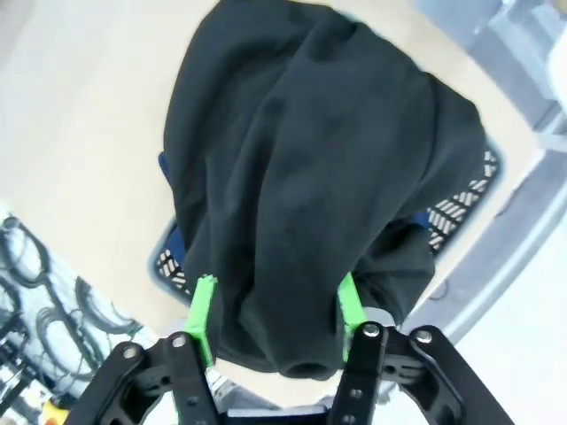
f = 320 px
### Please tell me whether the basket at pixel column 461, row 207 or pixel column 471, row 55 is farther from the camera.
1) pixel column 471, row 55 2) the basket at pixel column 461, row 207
1) pixel column 471, row 55

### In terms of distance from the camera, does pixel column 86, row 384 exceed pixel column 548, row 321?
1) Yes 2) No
2) No

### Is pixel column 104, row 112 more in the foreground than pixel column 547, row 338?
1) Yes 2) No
1) Yes

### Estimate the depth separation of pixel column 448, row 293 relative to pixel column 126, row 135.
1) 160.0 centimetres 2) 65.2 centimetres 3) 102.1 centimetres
3) 102.1 centimetres

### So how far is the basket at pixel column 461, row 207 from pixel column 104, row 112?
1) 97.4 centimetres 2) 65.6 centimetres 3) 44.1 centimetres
3) 44.1 centimetres

